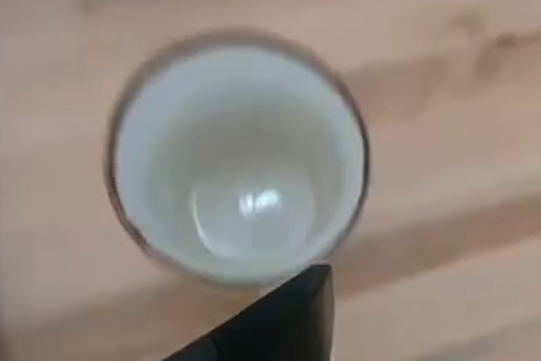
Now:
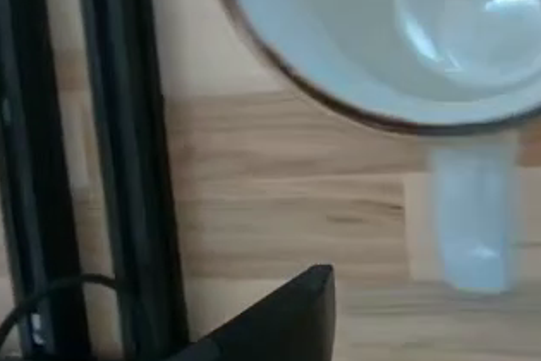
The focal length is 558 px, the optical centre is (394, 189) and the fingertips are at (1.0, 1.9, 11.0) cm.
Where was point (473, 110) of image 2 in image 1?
[263, 269]
